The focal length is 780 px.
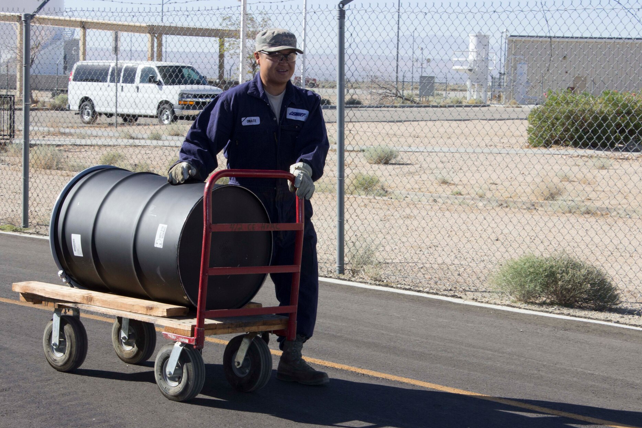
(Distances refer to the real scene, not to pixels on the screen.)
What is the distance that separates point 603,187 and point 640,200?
1624 millimetres

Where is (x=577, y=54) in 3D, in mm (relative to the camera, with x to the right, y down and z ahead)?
(9140, -5693, 27644)

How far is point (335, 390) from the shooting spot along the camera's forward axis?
15.5 ft

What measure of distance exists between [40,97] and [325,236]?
4181 cm

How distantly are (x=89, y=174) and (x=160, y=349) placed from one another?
1.23 metres

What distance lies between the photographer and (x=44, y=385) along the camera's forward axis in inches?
181

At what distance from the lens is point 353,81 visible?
9888 millimetres

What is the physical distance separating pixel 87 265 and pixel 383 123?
1130 inches

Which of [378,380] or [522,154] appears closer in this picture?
[378,380]

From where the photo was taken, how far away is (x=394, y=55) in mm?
9120

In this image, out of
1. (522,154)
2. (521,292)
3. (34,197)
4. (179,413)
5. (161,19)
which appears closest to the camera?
(179,413)

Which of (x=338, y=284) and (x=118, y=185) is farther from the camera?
(x=338, y=284)

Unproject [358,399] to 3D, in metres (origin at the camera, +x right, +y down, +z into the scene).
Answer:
(0.22, 1.09, 4.57)

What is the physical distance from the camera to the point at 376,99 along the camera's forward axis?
1440 cm

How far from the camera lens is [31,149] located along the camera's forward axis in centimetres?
1875

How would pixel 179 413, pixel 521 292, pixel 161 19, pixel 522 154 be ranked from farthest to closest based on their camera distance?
pixel 522 154, pixel 161 19, pixel 521 292, pixel 179 413

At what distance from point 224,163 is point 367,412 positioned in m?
14.1

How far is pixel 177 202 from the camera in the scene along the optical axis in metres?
4.39

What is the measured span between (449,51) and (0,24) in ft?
145

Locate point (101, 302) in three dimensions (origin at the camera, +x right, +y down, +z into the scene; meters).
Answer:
(-1.29, 0.52, 4.57)

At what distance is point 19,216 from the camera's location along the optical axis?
37.2 feet

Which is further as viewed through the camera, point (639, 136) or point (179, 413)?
point (639, 136)

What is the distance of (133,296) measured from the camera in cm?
467
